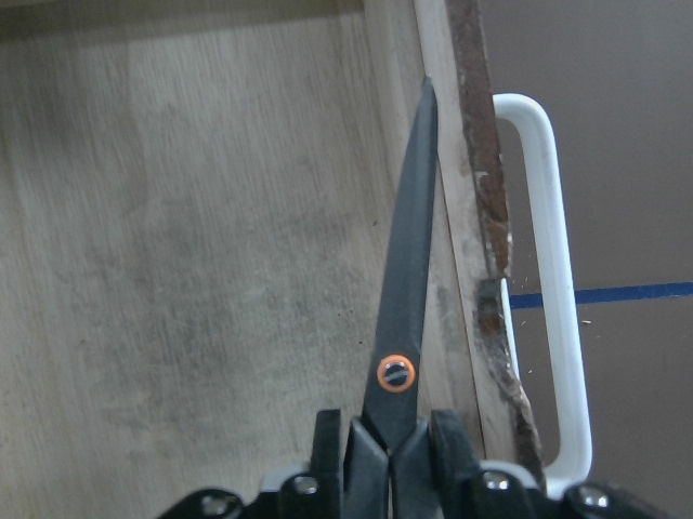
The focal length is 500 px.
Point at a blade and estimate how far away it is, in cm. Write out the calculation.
Pixel: (388, 411)
Edge pixels: (386, 447), (413, 121)
Size in pixels = √((413 - 386)² + (447 - 121)²) = 327 px
Physical size ≈ 9.5 cm
Distance from the camera = focal length × physical size / size in pixels = 500 × 9.5 / 327 = 14.5 cm
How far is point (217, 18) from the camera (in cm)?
20.5
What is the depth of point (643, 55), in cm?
33.4
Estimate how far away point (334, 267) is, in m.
0.22
